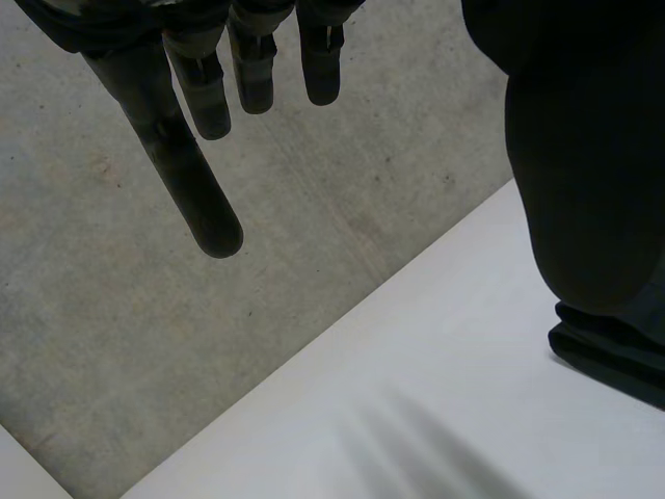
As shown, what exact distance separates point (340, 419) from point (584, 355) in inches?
9.15

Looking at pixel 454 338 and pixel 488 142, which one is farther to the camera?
pixel 488 142

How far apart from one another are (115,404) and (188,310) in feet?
0.58

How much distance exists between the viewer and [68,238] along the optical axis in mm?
590

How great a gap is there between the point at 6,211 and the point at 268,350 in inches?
16.84

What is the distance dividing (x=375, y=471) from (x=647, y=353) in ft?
0.65

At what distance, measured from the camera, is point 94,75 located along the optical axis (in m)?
0.59

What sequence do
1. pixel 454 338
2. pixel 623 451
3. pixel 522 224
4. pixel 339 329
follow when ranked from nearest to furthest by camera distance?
pixel 623 451 < pixel 454 338 < pixel 522 224 < pixel 339 329

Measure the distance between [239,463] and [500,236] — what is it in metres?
0.43

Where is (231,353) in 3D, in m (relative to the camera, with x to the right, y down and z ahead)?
(-0.164, 0.162, 0.652)

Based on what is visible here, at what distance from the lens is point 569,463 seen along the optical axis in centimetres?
22.1

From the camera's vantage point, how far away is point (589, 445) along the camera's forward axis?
0.22 meters

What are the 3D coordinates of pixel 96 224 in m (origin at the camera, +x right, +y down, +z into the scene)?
(-0.351, -0.043, 0.599)

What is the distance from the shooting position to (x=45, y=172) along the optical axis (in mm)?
581

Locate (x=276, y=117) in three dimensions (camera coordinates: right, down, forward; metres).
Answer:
(-0.092, -0.220, 0.662)

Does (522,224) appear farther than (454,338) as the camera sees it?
Yes

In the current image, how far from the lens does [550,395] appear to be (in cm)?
26.9

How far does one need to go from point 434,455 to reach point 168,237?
0.50m

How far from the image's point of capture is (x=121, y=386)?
2.008ft

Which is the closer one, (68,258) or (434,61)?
(68,258)

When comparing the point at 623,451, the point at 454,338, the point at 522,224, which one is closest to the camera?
the point at 623,451

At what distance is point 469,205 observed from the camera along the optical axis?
75.4 cm

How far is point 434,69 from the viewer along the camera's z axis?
731 mm
